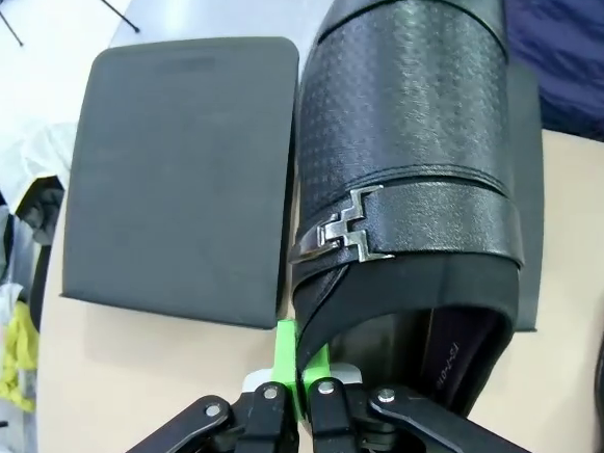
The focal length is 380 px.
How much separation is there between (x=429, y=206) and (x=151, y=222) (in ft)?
0.883

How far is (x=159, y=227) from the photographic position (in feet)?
1.006

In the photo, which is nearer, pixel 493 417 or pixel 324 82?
pixel 324 82

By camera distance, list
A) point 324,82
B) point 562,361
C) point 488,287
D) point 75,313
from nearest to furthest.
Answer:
1. point 488,287
2. point 324,82
3. point 562,361
4. point 75,313

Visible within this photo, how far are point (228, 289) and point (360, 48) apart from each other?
0.753ft

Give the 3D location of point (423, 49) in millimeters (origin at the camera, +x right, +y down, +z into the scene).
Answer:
(37, -54, 102)

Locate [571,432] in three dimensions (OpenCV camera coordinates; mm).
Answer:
(303, 228, 298)

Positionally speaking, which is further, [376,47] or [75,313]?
[75,313]

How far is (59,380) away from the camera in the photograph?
1.137 ft

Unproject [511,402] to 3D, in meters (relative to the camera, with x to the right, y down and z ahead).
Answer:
(0.217, 0.180, 0.317)

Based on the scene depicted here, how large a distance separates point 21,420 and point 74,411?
4.612 ft

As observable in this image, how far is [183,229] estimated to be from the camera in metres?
0.304

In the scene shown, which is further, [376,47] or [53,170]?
[53,170]

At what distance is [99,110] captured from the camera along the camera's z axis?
320 millimetres

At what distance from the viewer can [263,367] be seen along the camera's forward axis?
0.345 metres

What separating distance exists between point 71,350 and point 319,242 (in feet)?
1.275

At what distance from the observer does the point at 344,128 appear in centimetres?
11.0

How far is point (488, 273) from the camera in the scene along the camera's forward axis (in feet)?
0.293

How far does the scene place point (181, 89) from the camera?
0.314 metres

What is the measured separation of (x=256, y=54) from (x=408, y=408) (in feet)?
1.006

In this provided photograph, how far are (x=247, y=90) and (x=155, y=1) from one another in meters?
1.890

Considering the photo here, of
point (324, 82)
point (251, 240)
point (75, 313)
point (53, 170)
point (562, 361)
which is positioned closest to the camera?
point (324, 82)

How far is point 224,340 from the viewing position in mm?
354
